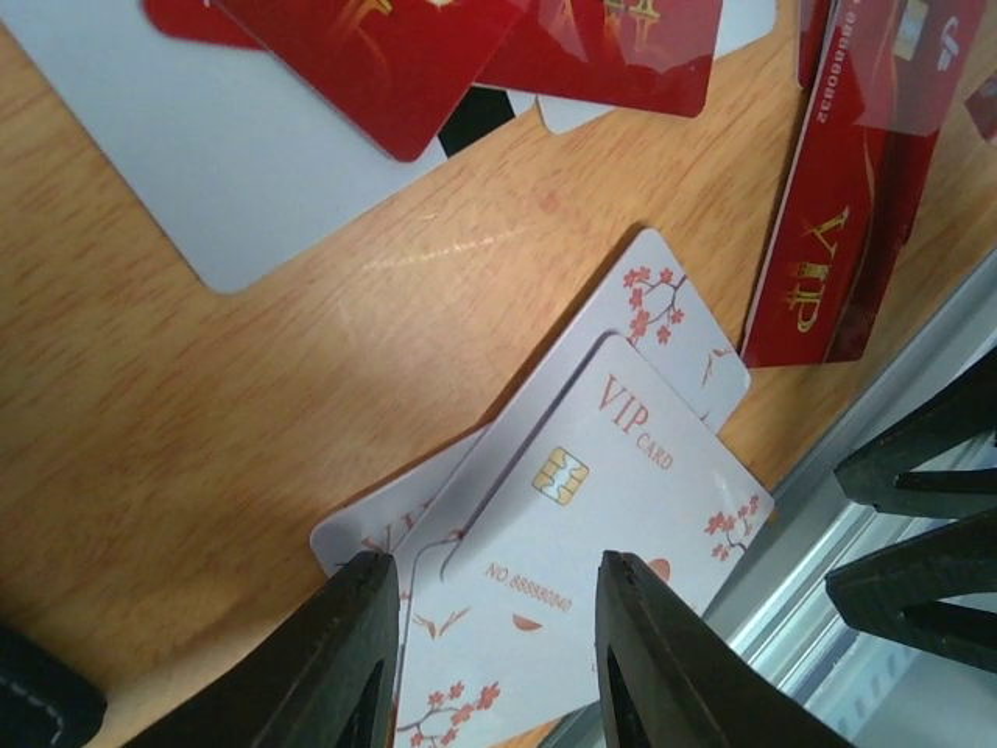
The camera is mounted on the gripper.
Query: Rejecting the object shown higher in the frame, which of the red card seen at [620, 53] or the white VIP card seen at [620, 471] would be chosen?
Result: the white VIP card
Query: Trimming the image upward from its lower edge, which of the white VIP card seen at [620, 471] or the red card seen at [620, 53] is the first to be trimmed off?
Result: the white VIP card
